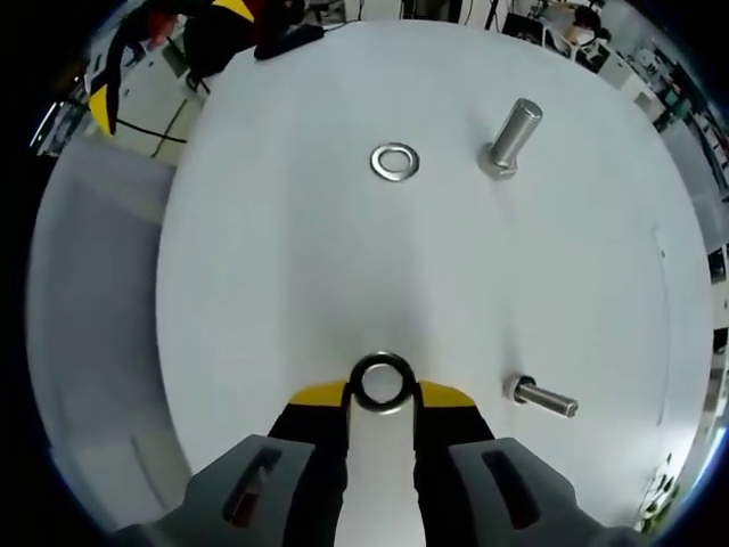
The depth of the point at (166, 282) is 15.2 centimetres.
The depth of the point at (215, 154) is 17.5 centimetres.
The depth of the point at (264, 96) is 18.9 centimetres.
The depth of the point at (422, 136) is 16.7 centimetres.
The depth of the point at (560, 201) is 15.3 centimetres.
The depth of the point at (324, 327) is 14.1 centimetres.
